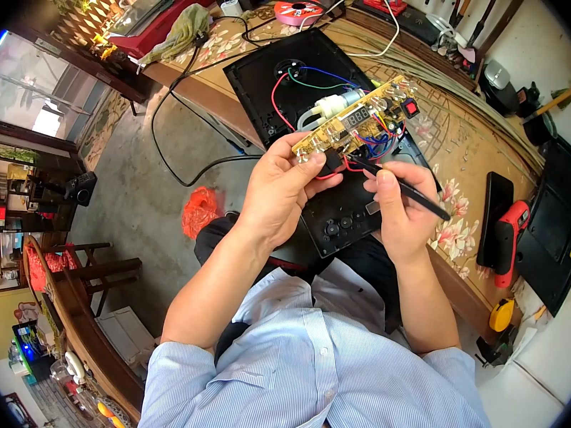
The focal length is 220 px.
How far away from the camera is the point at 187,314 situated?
0.24 meters

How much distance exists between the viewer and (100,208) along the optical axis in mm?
1300

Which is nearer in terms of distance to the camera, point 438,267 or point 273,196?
point 273,196

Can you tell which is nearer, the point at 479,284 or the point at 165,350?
the point at 165,350

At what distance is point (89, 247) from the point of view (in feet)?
3.54

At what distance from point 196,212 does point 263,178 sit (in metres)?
0.97

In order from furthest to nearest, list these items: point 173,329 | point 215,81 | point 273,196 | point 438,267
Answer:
point 215,81 → point 438,267 → point 173,329 → point 273,196

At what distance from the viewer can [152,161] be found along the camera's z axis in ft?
4.07

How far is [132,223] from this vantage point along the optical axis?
124.4cm

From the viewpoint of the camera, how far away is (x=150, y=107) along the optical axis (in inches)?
50.03

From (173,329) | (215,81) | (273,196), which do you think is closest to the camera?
(273,196)

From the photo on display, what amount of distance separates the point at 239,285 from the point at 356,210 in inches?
6.97

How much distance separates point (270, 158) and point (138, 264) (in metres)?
1.42

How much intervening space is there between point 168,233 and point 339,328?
119.4 cm

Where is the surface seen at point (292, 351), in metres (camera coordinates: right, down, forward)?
(0.010, 0.191, 0.261)

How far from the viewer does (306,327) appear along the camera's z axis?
271mm

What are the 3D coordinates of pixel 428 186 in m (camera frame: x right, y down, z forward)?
(0.135, -0.026, 0.176)

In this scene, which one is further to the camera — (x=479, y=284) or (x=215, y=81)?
(x=215, y=81)

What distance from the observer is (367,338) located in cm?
25.7

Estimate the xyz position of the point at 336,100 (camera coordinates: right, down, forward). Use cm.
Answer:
(6.8, -15.2, 26.0)

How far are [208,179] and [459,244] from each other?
3.656ft

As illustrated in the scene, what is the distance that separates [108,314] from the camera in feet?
3.43

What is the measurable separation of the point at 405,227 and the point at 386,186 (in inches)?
1.82
